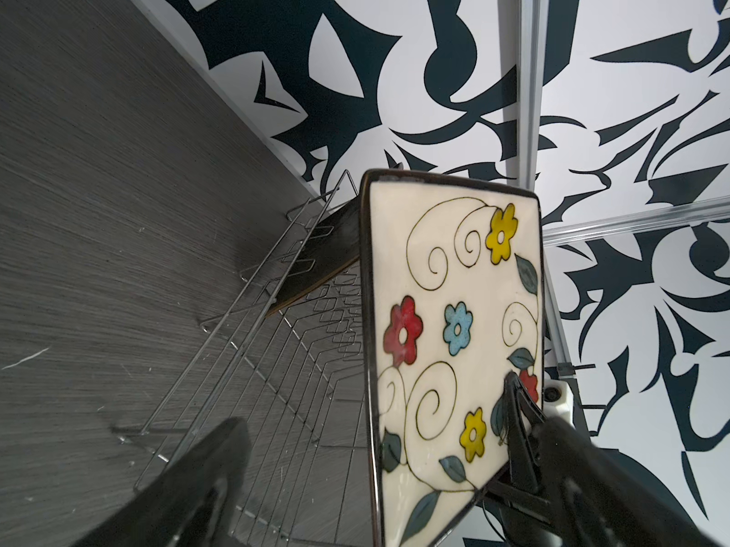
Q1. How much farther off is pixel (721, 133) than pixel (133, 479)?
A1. The depth of pixel (721, 133) exceeds that of pixel (133, 479) by 19.7 centimetres.

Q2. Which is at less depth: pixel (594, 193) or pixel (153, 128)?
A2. Between pixel (153, 128) and pixel (594, 193), the nearer to the camera turns out to be pixel (153, 128).

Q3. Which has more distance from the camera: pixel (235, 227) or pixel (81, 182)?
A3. Out of pixel (81, 182) and pixel (235, 227), the one further from the camera is pixel (235, 227).

